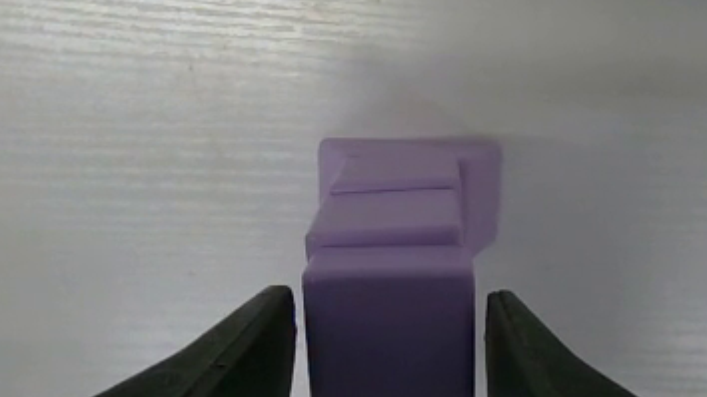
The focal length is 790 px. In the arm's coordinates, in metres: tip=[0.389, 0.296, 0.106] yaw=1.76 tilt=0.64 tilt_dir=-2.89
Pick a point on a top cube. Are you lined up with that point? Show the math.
Top cube: at (390, 336)
Spot straight below the gripper: (386, 308)
Gap right in the picture ~ 0.002 m
Gap up in the picture ~ 0.000 m
Picture right, in the arm's axes = (cos(yaw), sin(yaw)) = (cos(1.76), sin(1.76)) = (-0.188, 0.982)
Picture up, in the arm's axes = (-sin(yaw), cos(yaw)) = (-0.982, -0.188)
Move = gap right * picture right + gap up * picture up = 0.002 * (-0.188, 0.982) + 0.000 * (-0.982, -0.188) = (0.000, 0.002) m
New position = tip + move = (0.389, 0.296) + (0.000, 0.002) = (0.389, 0.298) m
Distance to move = sqrt(0.000**2 + 0.002**2) = 0.002 m
Lined up (within 0.02 m)? 0.002 < 0.02, so yes
